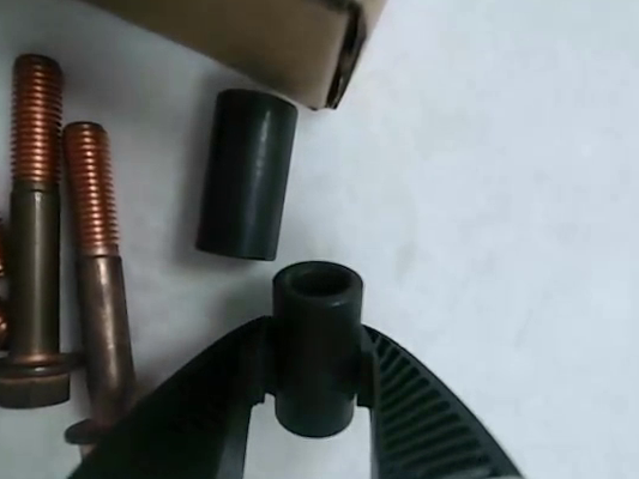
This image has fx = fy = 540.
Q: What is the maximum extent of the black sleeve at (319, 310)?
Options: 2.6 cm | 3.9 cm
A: 3.9 cm
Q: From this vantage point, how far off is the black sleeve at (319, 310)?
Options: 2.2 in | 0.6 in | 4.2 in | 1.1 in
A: 4.2 in
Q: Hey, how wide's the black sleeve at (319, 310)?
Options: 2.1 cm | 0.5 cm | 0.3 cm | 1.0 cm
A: 2.1 cm
